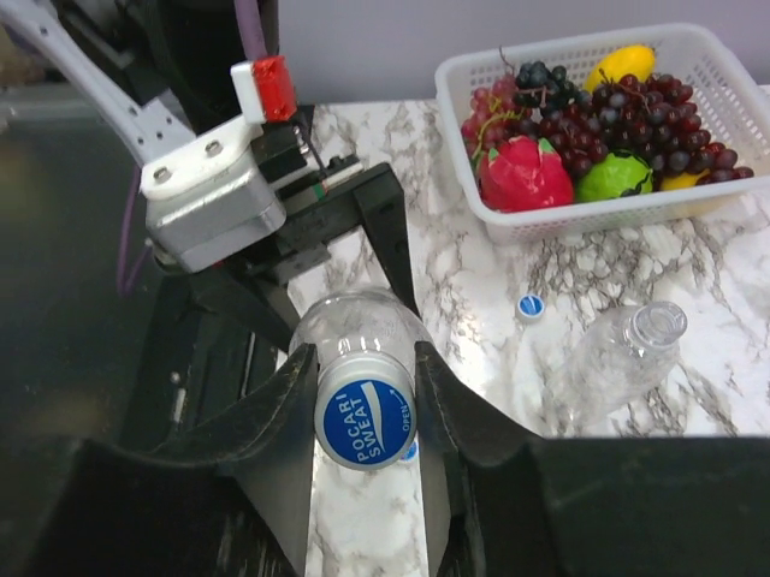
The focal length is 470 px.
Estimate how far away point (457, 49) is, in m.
0.670
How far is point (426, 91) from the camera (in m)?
0.734
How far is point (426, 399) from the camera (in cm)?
9.6
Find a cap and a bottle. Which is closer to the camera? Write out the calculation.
Cap: at (365, 405), depth ~ 12.6 cm
Bottle: at (365, 333), depth ~ 14.7 cm
Depths: 12.6 < 14.7
Closer to the camera: cap
